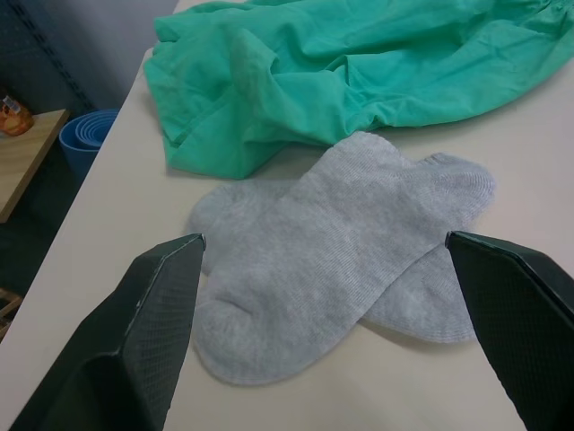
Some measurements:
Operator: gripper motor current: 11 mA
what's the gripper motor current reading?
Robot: 11 mA
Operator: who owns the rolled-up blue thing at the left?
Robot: can't tell from a photo
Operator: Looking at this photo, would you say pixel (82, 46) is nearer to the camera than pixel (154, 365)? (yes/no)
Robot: no
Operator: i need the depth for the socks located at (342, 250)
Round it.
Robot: 7 inches, roughly.
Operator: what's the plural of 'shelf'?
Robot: The plural of 'shelf' is 'shelves'.
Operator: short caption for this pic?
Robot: Grey socks and green cloth on a table
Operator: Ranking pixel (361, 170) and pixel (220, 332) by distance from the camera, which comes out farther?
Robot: Pixel (361, 170), I'd say.
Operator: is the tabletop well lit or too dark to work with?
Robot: It's lit well enough to see everything on it clearly.
